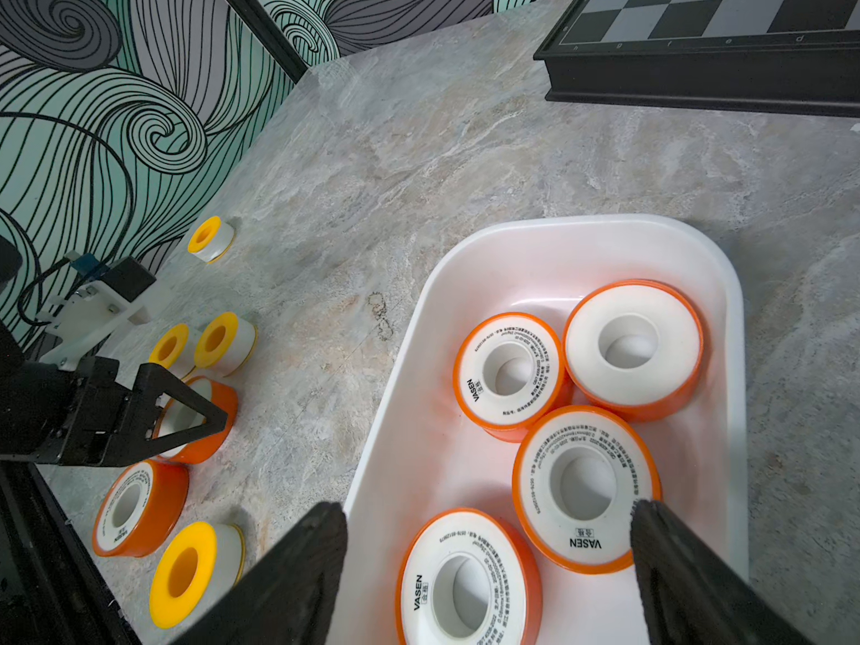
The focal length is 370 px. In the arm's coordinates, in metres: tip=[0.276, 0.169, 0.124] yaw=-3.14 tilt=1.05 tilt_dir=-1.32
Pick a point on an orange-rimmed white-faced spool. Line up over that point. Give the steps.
Orange-rimmed white-faced spool: pixel (585, 470)
Going straight down, the gripper lands at: (568, 533)
Error right in the picture ~ 0.009 m
Error up in the picture ~ 0.027 m
Picture right, in the arm's axes = (cos(yaw), sin(yaw)) = (cos(-3.14), sin(-3.14)) = (-1.000, -0.002)
Picture up, in the arm's axes = (-sin(yaw), cos(yaw)) = (0.002, -1.000)
Move = error right * picture right + error up * picture up = 0.009 * (-1.000, -0.002) + 0.027 * (0.002, -1.000) = (-0.009, -0.027) m
Target = tip + move = (0.276, 0.169) + (-0.009, -0.027) = (0.267, 0.142) m
Distance to move = sqrt((-0.009)**2 + (-0.027)**2) = 0.028 m
Already lined up (within 0.02 m)? 0.028 >= 0.02, so no
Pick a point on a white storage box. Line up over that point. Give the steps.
White storage box: pixel (434, 466)
Going straight down, the gripper lands at: (568, 533)
Error right in the picture ~ -0.077 m
Error up in the picture ~ 0.032 m
Picture right, in the arm's axes = (cos(yaw), sin(yaw)) = (cos(-3.14), sin(-3.14)) = (-1.000, -0.002)
Picture up, in the arm's axes = (-sin(yaw), cos(yaw)) = (0.002, -1.000)
Move = error right * picture right + error up * picture up = -0.077 * (-1.000, -0.002) + 0.032 * (0.002, -1.000) = (0.077, -0.032) m
Target = tip + move = (0.276, 0.169) + (0.077, -0.032) = (0.353, 0.137) m
Distance to move = sqrt(0.077**2 + (-0.032)**2) = 0.083 m
Already lined up (within 0.02 m)? 0.083 >= 0.02, so no
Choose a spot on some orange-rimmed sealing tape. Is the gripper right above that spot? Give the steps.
Orange-rimmed sealing tape: pixel (142, 505)
Going straight down, the gripper lands at: (568, 533)
Error right in the picture ~ -0.353 m
Error up in the picture ~ 0.020 m
Picture right, in the arm's axes = (cos(yaw), sin(yaw)) = (cos(-3.14), sin(-3.14)) = (-1.000, -0.002)
Picture up, in the arm's axes = (-sin(yaw), cos(yaw)) = (0.002, -1.000)
Move = error right * picture right + error up * picture up = -0.353 * (-1.000, -0.002) + 0.020 * (0.002, -1.000) = (0.353, -0.019) m
Target = tip + move = (0.276, 0.169) + (0.353, -0.019) = (0.629, 0.150) m
Distance to move = sqrt(0.353**2 + (-0.019)**2) = 0.354 m
Lined up (within 0.02 m)? 0.354 >= 0.02, so no
